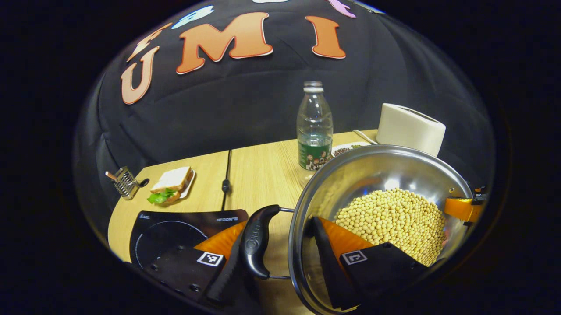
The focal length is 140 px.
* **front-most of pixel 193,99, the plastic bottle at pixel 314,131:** the plastic bottle at pixel 314,131
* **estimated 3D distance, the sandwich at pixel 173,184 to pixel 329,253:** 346 millimetres
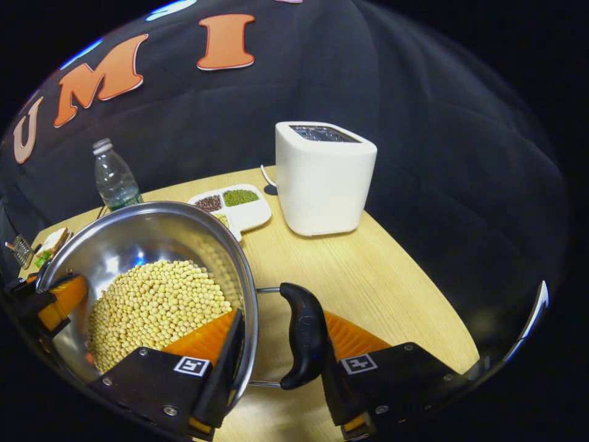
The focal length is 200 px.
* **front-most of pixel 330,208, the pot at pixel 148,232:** the pot at pixel 148,232
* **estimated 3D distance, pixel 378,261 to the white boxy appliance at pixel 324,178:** 156 millimetres
